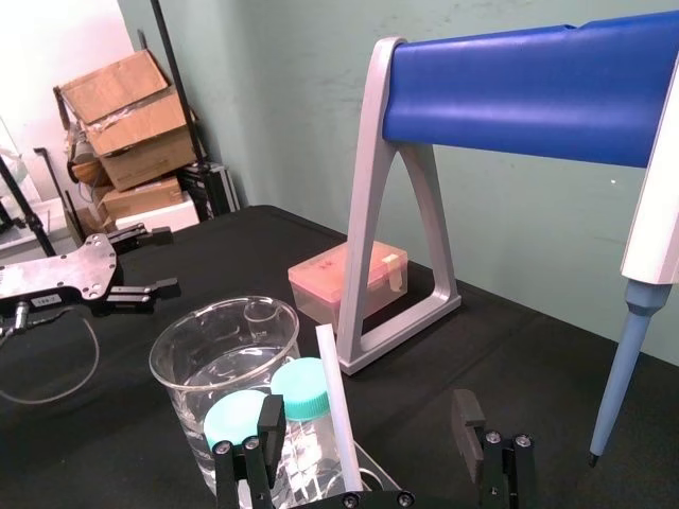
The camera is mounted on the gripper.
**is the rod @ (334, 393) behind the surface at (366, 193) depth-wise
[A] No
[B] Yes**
[A]

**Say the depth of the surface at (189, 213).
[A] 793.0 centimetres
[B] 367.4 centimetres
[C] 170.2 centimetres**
[C]

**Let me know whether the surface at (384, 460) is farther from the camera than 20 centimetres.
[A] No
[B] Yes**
[B]

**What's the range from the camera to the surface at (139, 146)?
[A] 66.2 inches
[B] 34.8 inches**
[A]

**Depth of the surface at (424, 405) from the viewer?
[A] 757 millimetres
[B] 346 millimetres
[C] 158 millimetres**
[B]

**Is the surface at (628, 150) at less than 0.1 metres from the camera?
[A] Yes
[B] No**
[B]

